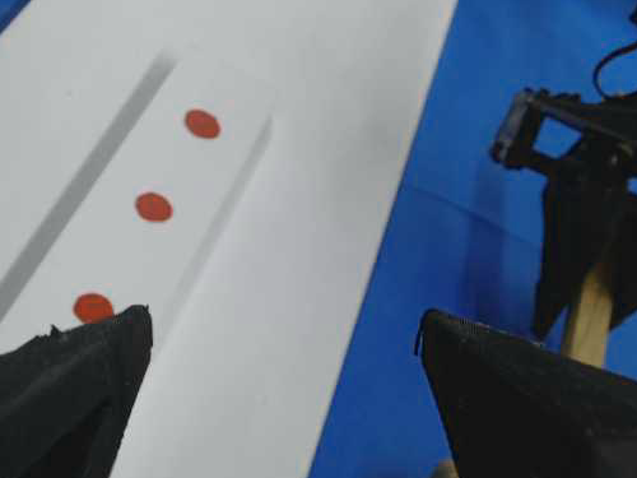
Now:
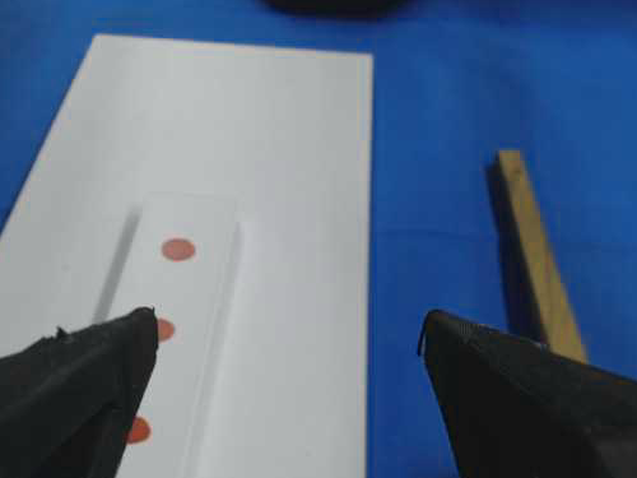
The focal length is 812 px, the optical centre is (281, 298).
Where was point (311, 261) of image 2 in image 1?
[333, 192]
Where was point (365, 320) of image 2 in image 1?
[368, 278]
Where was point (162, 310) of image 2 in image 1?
[164, 187]
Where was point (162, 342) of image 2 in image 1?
[154, 224]
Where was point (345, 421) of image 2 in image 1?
[317, 381]
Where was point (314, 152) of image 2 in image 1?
[371, 70]
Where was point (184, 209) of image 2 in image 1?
[221, 80]
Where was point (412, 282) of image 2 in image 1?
[426, 254]
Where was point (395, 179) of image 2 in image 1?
[443, 135]
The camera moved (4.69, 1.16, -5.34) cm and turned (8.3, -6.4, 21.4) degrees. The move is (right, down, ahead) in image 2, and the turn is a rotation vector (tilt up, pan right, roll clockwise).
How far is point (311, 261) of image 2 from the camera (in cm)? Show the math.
In image 1: (333, 192)
Lens distortion: small
Corrected for the turn = (333, 192) rotated by (-8.3, 6.4, -21.4) degrees = (401, 279)
Disparity in x = 401 - 311 = 90 px
Pixels from centre = 401 - 281 = 120 px
Depth = (focal length * move right - pixels from centre * move ahead) / disparity = (812 * 4.69 - 120 * (-5.34)) / 90 = (3808.28 - (-640.8)) / 90 = 4449.08 / 90 = 49.4 cm
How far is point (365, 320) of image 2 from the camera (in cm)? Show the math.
In image 1: (368, 278)
Lens distortion: small
Corrected for the turn = (368, 278) rotated by (-8.3, 6.4, -21.4) degrees = (468, 346)
Disparity in x = 468 - 365 = 103 px
Pixels from centre = 468 - 281 = 187 px
Depth = (focal length * move right - pixels from centre * move ahead) / disparity = (812 * 4.69 - 187 * (-5.34)) / 103 = (3808.28 - (-998.58)) / 103 = 4806.86 / 103 = 46.7 cm
